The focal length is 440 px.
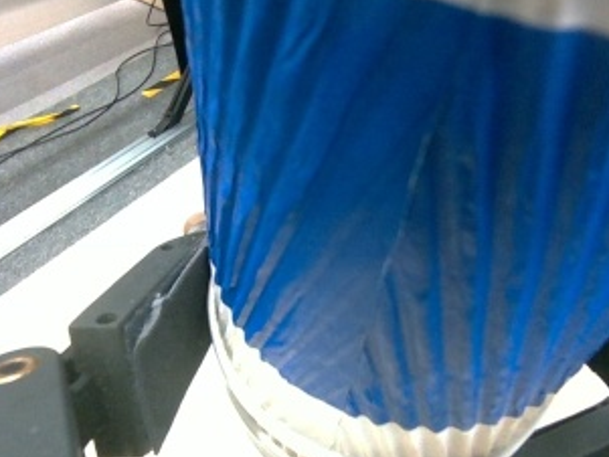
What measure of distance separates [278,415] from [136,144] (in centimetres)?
155.4

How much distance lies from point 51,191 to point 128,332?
4.860ft

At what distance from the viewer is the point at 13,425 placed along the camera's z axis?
0.06m

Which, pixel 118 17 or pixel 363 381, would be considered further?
pixel 118 17

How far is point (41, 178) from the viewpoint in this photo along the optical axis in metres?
1.39

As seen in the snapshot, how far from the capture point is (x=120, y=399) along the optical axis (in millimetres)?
71

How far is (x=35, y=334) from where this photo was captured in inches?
15.67

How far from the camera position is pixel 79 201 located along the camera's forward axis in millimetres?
1334

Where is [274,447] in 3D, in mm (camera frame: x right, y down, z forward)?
(-5, 40, 81)

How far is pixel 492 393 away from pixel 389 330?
0.070 ft

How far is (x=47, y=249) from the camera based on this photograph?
123.6cm

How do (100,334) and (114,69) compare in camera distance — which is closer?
(100,334)

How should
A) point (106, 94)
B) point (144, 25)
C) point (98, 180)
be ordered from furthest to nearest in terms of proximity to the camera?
point (144, 25)
point (106, 94)
point (98, 180)

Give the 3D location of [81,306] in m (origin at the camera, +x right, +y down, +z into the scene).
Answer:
(-0.199, 0.070, 0.416)

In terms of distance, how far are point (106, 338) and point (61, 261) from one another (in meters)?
0.43

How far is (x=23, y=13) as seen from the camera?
142.0 cm

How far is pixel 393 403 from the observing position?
0.07m

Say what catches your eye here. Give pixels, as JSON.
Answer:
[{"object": "blue cup", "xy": [444, 187]}]
